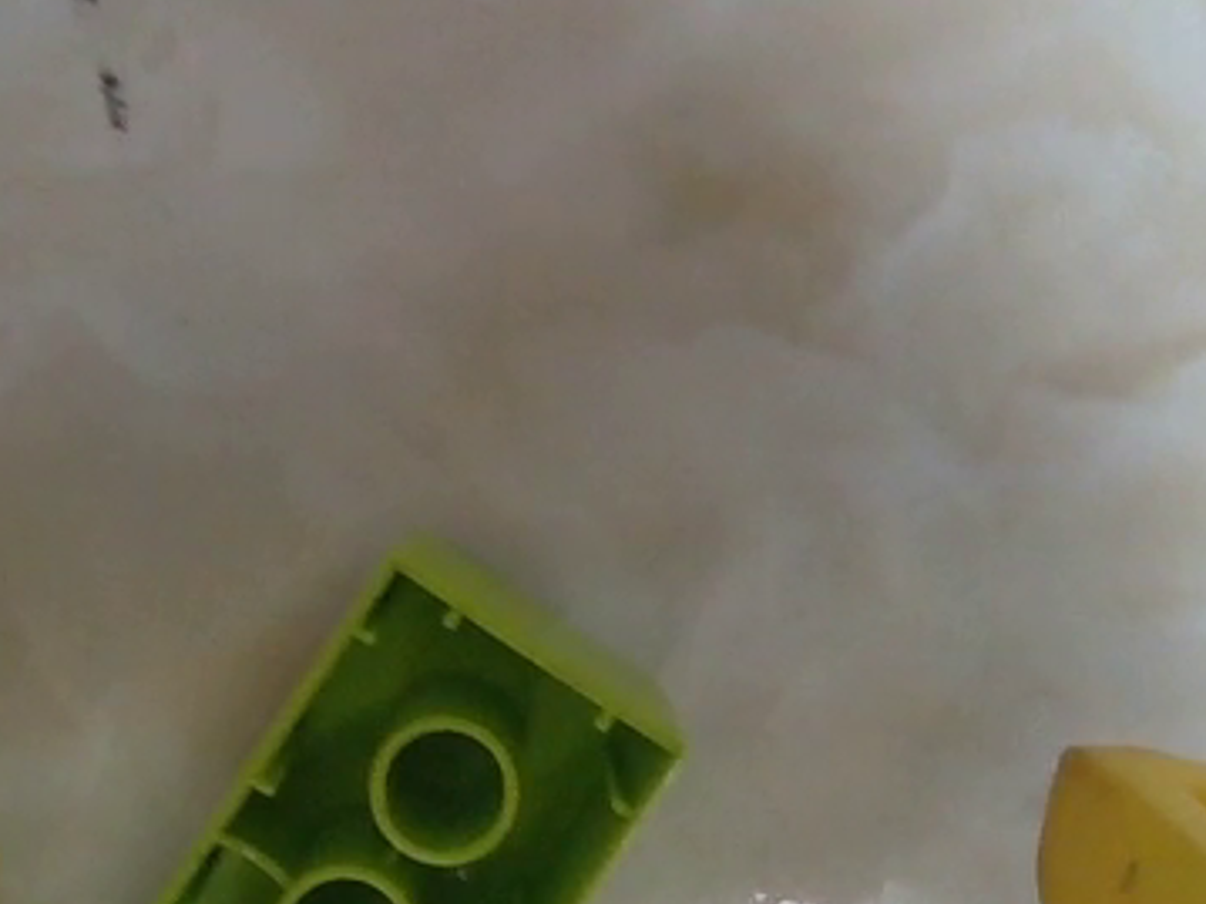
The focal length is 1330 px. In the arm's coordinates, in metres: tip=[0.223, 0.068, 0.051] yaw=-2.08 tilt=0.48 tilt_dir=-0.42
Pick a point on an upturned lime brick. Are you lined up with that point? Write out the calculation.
Upturned lime brick: at (391, 841)
Going straight down, the gripper lands at: (527, 708)
Error right in the picture ≈ -0.013 m
Error up in the picture ≈ -0.012 m
Picture right, in the arm's axes = (cos(yaw), sin(yaw)) = (cos(-2.08), sin(-2.08)) = (-0.487, -0.873)
Picture up, in the arm's axes = (-sin(yaw), cos(yaw)) = (0.873, -0.487)
Move = error right × picture right + error up × picture up = -0.013 × (-0.487, -0.873) + (-0.012) × (0.873, -0.487) = (-0.004, 0.017) m
New position = tip + move = (0.223, 0.068) + (-0.004, 0.017) = (0.219, 0.085) m
Length of the move = √((-0.004)² + 0.017²) = 0.017 m
Lined up (within 0.02 m)? 0.017 < 0.02, so yes
